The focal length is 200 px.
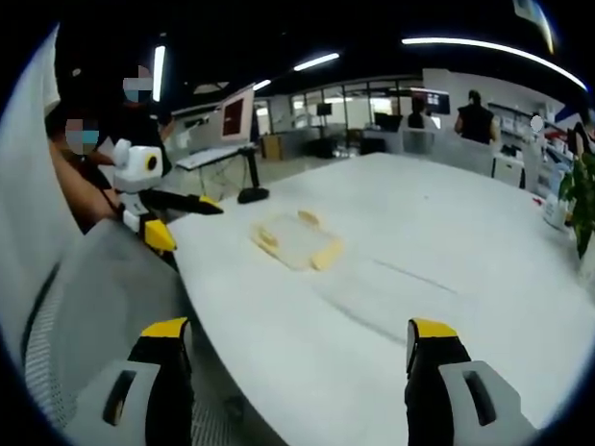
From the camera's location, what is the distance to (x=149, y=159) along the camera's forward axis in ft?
0.76

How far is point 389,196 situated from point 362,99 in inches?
207.07

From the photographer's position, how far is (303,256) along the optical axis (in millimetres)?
333

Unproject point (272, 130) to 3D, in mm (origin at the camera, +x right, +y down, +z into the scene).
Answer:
(-715, -2661, 5383)

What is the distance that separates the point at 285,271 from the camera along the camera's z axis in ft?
1.00

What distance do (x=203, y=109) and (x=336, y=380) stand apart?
5896 millimetres

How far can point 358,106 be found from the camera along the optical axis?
4.60 metres

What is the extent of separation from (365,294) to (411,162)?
90.5 centimetres

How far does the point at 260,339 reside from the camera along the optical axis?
0.20 m

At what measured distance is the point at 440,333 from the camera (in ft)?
0.21

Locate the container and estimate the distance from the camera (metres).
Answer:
(297, 241), 0.375 metres

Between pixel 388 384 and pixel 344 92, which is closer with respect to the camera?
pixel 388 384

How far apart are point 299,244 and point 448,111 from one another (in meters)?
3.42

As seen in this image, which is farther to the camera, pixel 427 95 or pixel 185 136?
pixel 185 136

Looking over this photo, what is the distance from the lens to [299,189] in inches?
25.14

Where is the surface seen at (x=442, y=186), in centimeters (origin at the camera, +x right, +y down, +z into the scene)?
(49.8, -12.5, 56.3)

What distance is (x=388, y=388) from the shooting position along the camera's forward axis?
129 mm

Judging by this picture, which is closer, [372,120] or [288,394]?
[288,394]
